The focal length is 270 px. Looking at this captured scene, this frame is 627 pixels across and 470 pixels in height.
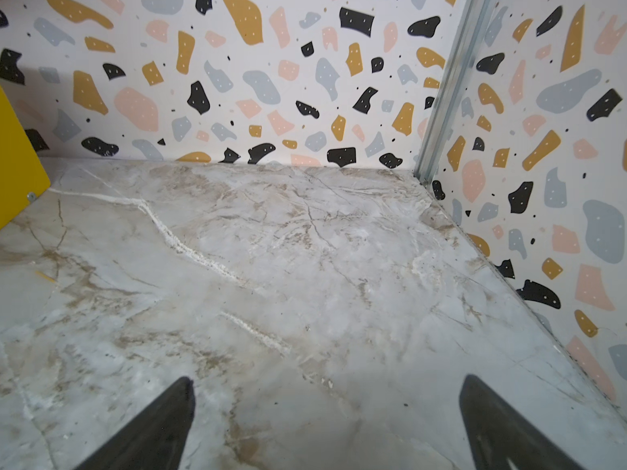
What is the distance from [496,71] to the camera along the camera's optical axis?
1.240 feet

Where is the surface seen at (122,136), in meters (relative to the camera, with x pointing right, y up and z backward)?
(-0.303, 0.147, -0.450)

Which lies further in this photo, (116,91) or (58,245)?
(116,91)

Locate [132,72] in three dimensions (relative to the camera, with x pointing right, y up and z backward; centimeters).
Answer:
(-25.9, 21.9, -40.4)

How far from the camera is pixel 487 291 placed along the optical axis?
27.9cm

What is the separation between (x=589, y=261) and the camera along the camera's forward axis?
0.877 feet

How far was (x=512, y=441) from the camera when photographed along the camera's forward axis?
0.219 feet

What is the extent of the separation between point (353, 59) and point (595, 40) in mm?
286

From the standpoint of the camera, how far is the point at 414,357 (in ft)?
0.712

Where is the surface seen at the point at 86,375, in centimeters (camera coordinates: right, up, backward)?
(-15.2, -8.8, -19.1)

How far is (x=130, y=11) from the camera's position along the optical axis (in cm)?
36.7

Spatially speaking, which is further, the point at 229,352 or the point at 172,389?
the point at 229,352

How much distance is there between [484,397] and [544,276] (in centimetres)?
32.6

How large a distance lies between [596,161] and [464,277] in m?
0.170

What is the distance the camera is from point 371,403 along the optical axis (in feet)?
0.620

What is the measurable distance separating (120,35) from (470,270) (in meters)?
0.531

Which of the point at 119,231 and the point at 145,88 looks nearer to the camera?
the point at 119,231

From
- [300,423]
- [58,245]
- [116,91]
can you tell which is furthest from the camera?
[116,91]

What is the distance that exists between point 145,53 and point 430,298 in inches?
18.81

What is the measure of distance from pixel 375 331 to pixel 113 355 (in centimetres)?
19.8

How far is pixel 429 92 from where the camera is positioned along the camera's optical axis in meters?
0.463

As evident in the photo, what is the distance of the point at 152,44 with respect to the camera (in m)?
0.388

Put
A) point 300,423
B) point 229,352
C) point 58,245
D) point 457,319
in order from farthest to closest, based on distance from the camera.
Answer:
1. point 58,245
2. point 457,319
3. point 229,352
4. point 300,423
